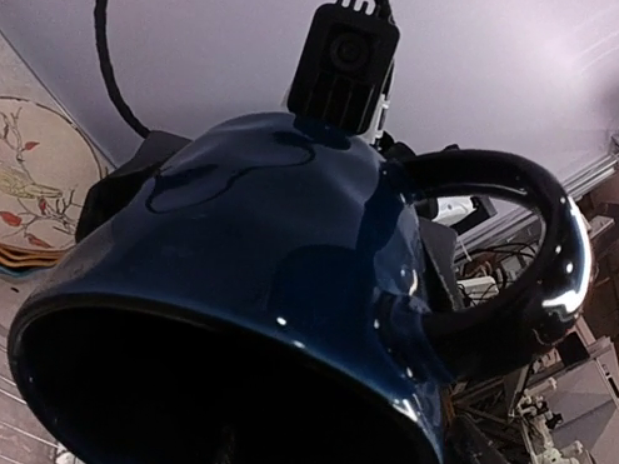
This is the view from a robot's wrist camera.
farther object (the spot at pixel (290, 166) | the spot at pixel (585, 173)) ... spot at pixel (585, 173)
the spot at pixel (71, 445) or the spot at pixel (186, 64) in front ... spot at pixel (71, 445)
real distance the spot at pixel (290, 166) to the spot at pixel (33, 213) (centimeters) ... 42.9
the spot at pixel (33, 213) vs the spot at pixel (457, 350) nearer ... spot at pixel (457, 350)
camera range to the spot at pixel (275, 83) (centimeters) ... 63.9
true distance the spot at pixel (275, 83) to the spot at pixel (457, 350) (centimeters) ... 63.0
